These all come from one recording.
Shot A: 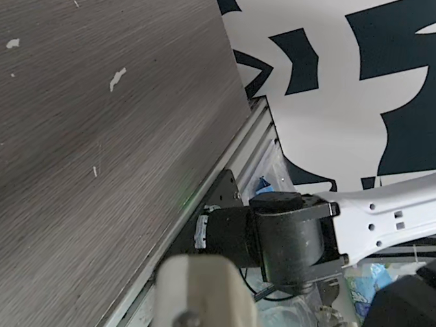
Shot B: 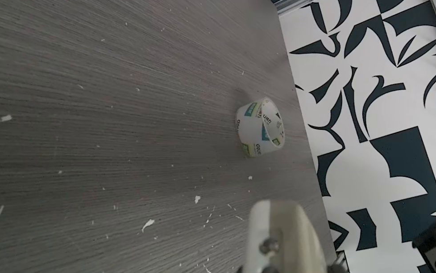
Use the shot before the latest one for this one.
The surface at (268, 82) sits 734mm from the camera.
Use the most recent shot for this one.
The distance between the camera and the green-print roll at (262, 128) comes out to 464mm.
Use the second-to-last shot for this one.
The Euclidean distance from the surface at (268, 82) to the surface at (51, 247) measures 497mm.
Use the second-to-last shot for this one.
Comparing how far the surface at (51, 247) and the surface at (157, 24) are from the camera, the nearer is the surface at (51, 247).
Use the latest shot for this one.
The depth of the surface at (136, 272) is 285mm.
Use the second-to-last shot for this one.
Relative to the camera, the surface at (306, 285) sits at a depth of 390mm.
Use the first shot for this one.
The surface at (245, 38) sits 713mm from the camera.
